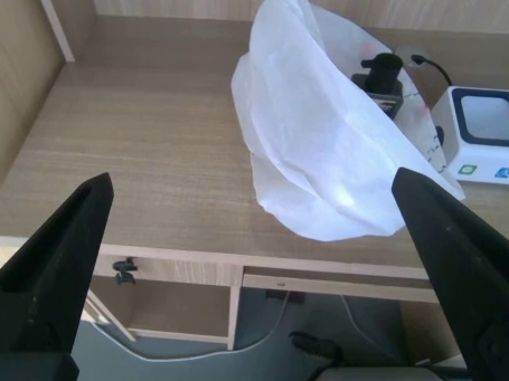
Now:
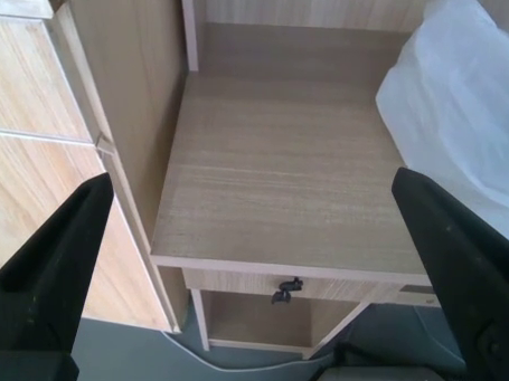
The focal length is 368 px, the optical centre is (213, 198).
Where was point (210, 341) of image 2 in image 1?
[131, 330]
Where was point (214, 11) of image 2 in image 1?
[101, 4]
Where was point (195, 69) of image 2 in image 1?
[71, 60]
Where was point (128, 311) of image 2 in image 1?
hidden
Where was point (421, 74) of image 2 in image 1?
[252, 61]
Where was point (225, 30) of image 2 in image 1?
[113, 23]
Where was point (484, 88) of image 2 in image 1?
[287, 73]
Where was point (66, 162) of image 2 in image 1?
out of view
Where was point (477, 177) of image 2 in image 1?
[278, 157]
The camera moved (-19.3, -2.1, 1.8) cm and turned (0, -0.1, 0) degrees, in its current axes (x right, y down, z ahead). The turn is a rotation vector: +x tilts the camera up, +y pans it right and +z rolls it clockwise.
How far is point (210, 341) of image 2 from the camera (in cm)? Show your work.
In image 1: (131, 330)
Lens distortion: small
With the camera's turn undone = (131, 330) rotated by (0, 0.1, 0) degrees = (132, 330)
Disparity in x = 132 - 210 = -78 px
Pixels from centre = 132 - 213 = -81 px
Depth = (focal length * move right - pixels from centre * move ahead) / disparity = (368 * (-19.3) - (-81) * 1.8) / (-78) = (-7102.4 - (-145.8)) / (-78) = -6956.6 / (-78) = 89.2 cm
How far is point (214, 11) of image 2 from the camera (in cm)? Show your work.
In image 1: (101, 4)
Lens distortion: small
With the camera's turn undone = (101, 4) rotated by (0, 0.1, 0) degrees = (102, 4)
Disparity in x = 102 - 214 = -112 px
Pixels from centre = 102 - 213 = -111 px
Depth = (focal length * move right - pixels from centre * move ahead) / disparity = (368 * (-19.3) - (-111) * 1.8) / (-112) = (-7102.4 - (-199.8)) / (-112) = -6902.6 / (-112) = 61.6 cm
